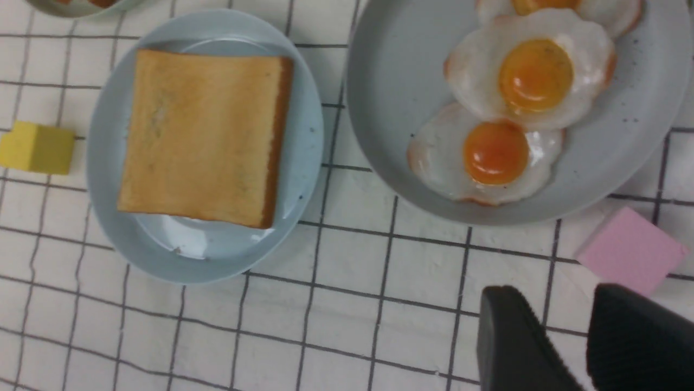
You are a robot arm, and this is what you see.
Comparing the surface at (531, 180) and the surface at (178, 205), the more distant object is the surface at (178, 205).
From where the picture was taken, the surface at (353, 242) is about 12.5 inches away.
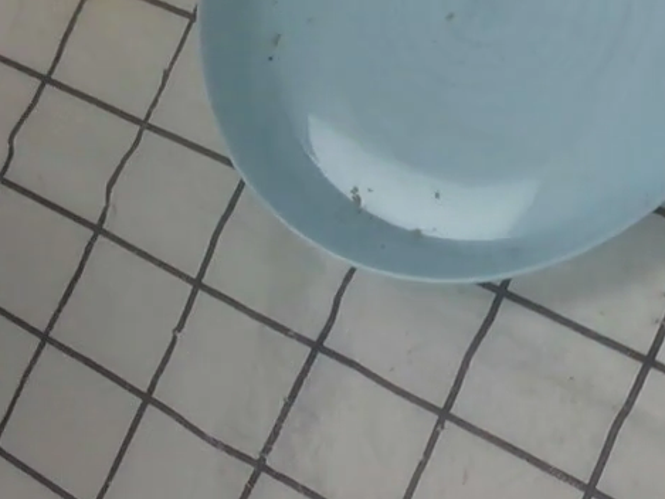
Comparing the surface at (613, 60) and the surface at (46, 179), the more distant object is the surface at (46, 179).
From where the picture was taken, the surface at (257, 268) is about 16.1 inches away.
